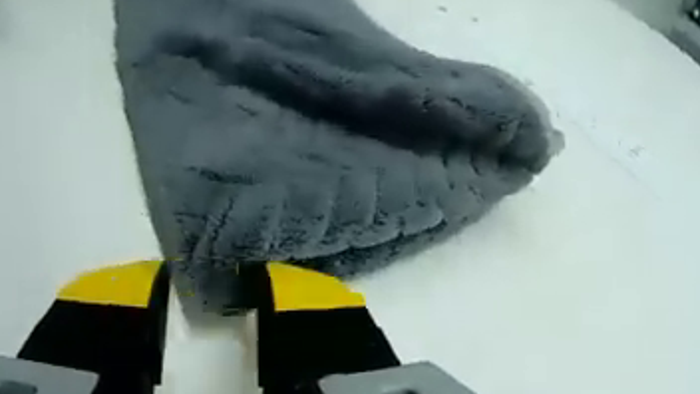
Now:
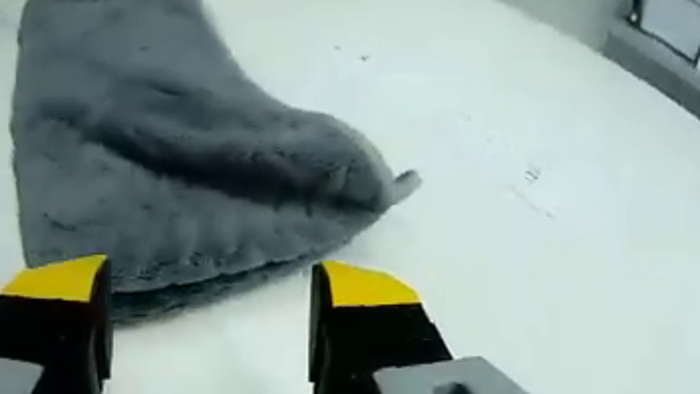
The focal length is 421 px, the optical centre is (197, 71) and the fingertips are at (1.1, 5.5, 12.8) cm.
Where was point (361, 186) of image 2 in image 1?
[529, 143]
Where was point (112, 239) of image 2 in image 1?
[281, 195]
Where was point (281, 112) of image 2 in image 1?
[431, 61]
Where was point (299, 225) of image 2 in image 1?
[470, 182]
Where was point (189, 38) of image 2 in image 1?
out of view
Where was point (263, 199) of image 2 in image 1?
[428, 153]
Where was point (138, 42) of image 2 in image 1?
out of view
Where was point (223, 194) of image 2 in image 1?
[386, 145]
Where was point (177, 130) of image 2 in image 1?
[336, 71]
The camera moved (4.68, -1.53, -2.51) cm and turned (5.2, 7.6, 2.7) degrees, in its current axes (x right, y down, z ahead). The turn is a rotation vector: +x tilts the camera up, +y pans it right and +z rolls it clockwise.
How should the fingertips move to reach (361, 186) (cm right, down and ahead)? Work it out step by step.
Same point in image 1: (529, 143)
Lens distortion: too large to triangulate
Depth ~ 17.2 cm
Right of the camera ~ 7.3 cm
Down from the camera ~ 5.1 cm
From the fingertips = (right, down, depth) - fingertips = (7.3, 5.1, 17.2) - (1.1, 5.5, 12.8) = (6.2, -0.4, 4.4) cm
Between the fingers? no
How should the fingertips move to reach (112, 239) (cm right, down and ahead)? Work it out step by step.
Same point in image 1: (281, 195)
Lens distortion: too large to triangulate
Depth ~ 16.7 cm
Right of the camera ~ -3.7 cm
Down from the camera ~ 7.2 cm
From the fingertips = (right, down, depth) - fingertips = (-3.7, 7.2, 16.7) - (1.1, 5.5, 12.8) = (-4.8, 1.7, 3.9) cm
Between the fingers? no
